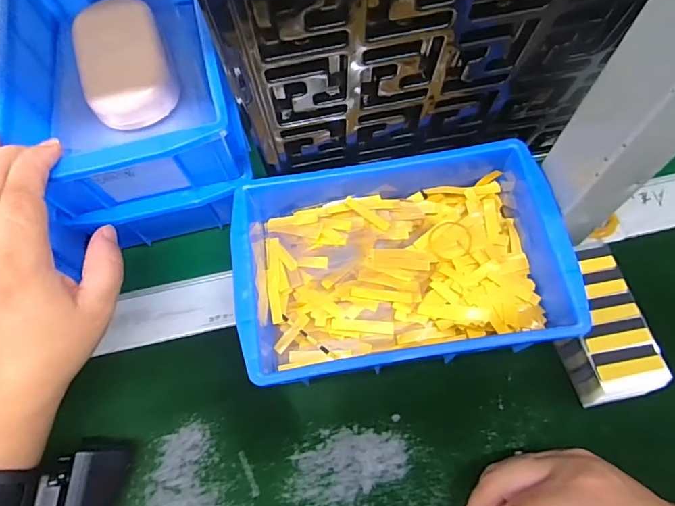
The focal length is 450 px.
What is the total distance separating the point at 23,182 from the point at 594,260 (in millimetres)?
346

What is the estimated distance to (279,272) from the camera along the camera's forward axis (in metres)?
0.31

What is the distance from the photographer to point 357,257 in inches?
12.13

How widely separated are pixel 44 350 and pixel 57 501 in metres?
0.09

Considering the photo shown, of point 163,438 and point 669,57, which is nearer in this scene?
point 669,57

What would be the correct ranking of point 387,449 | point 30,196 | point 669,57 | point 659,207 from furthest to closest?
1. point 659,207
2. point 387,449
3. point 30,196
4. point 669,57

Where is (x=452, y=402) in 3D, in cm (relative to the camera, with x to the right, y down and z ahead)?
(7.6, 9.9, 30.0)

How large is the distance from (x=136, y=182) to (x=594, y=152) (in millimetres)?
266

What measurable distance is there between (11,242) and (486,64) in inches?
9.93

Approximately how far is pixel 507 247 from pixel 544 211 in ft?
0.12

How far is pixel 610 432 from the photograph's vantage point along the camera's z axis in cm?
28.8

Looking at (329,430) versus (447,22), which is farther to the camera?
(329,430)

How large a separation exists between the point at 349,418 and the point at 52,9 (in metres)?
0.38

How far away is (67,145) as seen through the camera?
0.31 m

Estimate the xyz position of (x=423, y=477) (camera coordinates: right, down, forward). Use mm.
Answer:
(54, 140, 284)

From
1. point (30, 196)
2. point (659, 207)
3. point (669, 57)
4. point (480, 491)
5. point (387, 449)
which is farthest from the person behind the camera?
point (659, 207)

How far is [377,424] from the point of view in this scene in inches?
11.72

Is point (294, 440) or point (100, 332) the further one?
point (294, 440)

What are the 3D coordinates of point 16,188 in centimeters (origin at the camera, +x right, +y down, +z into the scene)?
(-15.8, -3.2, 22.4)

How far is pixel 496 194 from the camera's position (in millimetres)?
329

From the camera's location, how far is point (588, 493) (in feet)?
0.71

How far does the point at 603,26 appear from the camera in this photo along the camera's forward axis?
0.23m

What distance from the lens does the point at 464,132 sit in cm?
30.5
